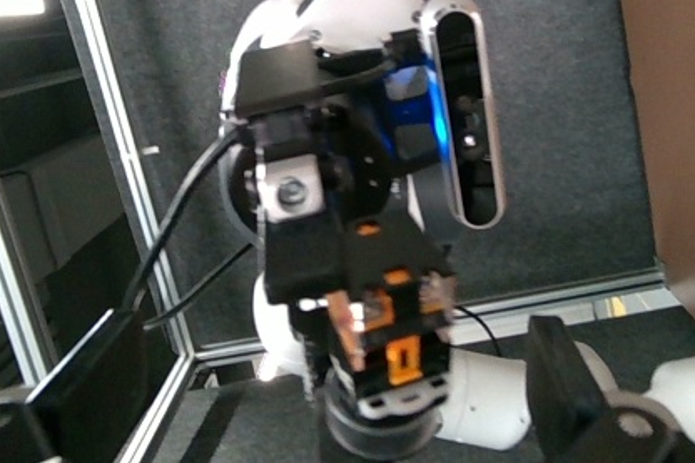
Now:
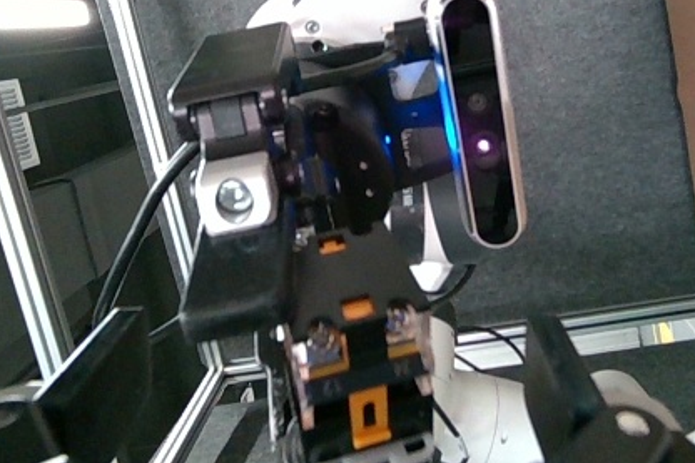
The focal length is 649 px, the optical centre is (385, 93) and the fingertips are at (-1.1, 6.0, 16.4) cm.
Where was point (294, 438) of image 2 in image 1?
[337, 384]
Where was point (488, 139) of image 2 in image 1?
[474, 134]
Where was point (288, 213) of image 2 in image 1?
[332, 202]
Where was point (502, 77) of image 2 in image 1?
[485, 80]
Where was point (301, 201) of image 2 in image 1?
[337, 192]
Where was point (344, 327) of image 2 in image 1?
[388, 290]
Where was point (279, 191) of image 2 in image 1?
[323, 185]
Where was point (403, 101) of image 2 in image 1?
[396, 101]
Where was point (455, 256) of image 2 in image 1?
[436, 237]
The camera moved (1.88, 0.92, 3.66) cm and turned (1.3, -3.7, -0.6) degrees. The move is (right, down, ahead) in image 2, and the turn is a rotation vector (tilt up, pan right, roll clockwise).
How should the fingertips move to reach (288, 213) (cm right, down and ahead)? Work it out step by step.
Same point in image 1: (332, 202)
Lens distortion: small
With the camera's turn undone = (332, 202) rotated by (-1.3, 3.7, 0.6) degrees = (373, 216)
Parallax in x = 373 - 288 = 85 px
Pixels from centre = 373 - 385 = -12 px
Depth = (focal length * move right - pixels from centre * move ahead) / parallax = (649 * 1.88 - (-12) * 3.66) / 85 = (1220.12 - (-43.92)) / 85 = 1264.04 / 85 = 14.9 cm
Right of the camera = (x - centre x) * depth / focal length = (288 - 385) * 14.9 / 649 = -2.2 cm
Down from the camera = (y - centre y) * depth / focal length = (213 - 93) * 14.9 / 649 = 2.8 cm
From the fingertips = (right, down, depth) - fingertips = (-2.2, 2.8, 14.9) - (-1.1, 6.0, 16.4) = (-1.1, -3.2, -1.5) cm
Between the fingers? no
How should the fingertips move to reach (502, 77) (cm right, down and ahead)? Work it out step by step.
Same point in image 1: (485, 80)
Lens distortion: small
With the camera's turn undone = (485, 80) rotated by (-1.3, 3.7, 0.6) degrees = (528, 96)
Parallax in x = 528 - 502 = 26 px
Pixels from centre = 528 - 385 = 143 px
Depth = (focal length * move right - pixels from centre * move ahead) / parallax = (649 * 1.88 - 143 * 3.66) / 26 = (1220.12 - 523.38) / 26 = 696.74 / 26 = 26.8 cm
Right of the camera = (x - centre x) * depth / focal length = (502 - 385) * 26.8 / 649 = 4.8 cm
Down from the camera = (y - centre y) * depth / focal length = (77 - 93) * 26.8 / 649 = -0.7 cm
From the fingertips = (right, down, depth) - fingertips = (4.8, -0.7, 26.8) - (-1.1, 6.0, 16.4) = (5.9, -6.7, 10.4) cm
Between the fingers? no
